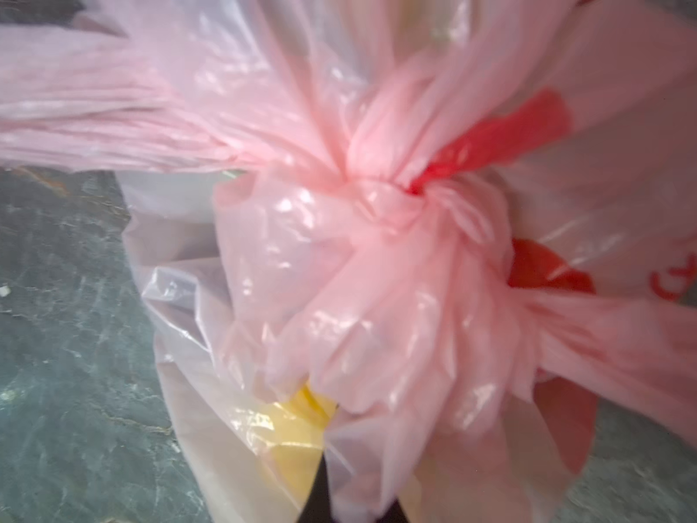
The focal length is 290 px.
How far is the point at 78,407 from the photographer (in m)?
0.190

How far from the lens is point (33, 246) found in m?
0.190

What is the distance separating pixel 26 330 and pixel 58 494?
0.335 feet

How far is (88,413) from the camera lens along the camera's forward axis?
0.621 ft

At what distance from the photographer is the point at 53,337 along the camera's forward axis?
19.0 cm

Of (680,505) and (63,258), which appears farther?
(63,258)

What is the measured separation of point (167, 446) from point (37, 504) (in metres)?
0.102

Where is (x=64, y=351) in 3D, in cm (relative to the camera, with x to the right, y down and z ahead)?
(-18.4, 5.4, 19.0)

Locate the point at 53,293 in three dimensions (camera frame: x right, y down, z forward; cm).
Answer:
(-19.1, 1.9, 18.9)

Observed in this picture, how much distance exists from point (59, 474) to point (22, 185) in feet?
0.583

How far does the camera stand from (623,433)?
0.153m

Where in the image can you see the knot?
(386, 190)

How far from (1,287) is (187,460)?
16.6cm

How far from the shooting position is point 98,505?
19.0 cm

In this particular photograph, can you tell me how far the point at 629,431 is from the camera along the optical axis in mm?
153

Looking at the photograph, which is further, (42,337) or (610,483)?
(42,337)

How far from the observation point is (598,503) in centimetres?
15.6

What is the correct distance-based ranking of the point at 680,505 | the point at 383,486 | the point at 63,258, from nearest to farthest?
the point at 383,486
the point at 680,505
the point at 63,258
